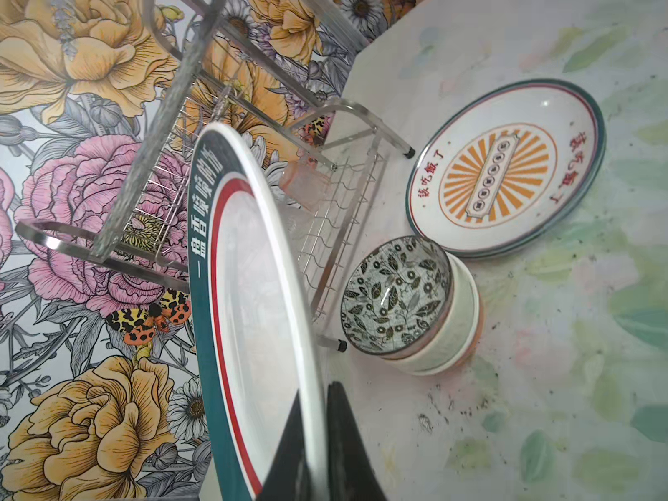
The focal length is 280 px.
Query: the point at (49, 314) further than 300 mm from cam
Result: yes
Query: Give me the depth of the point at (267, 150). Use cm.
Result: About 71.5 cm.
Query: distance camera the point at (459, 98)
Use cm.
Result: Its depth is about 43.2 cm.
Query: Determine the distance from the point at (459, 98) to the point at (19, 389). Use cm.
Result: approx 86.3 cm
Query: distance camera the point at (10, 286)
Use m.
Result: The depth is 0.459 m.
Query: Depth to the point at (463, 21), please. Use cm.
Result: Close to 49.0 cm.
